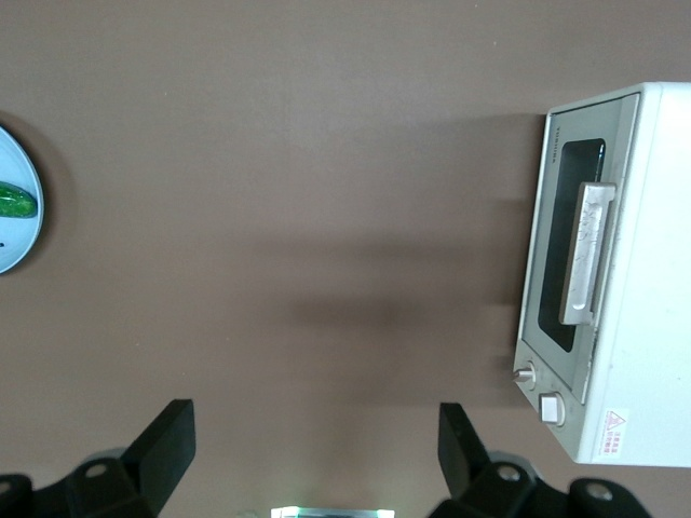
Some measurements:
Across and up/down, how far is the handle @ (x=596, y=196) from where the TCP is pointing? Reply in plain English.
Just 228 mm right and 81 mm up.
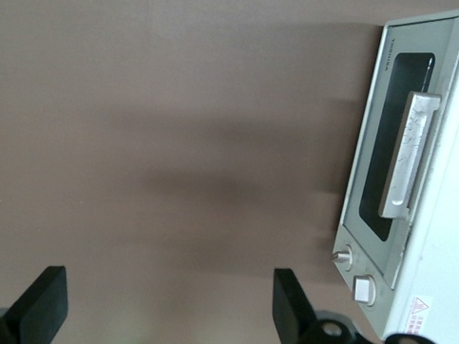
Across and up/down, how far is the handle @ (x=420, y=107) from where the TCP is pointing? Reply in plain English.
Just 226 mm right and 62 mm up.
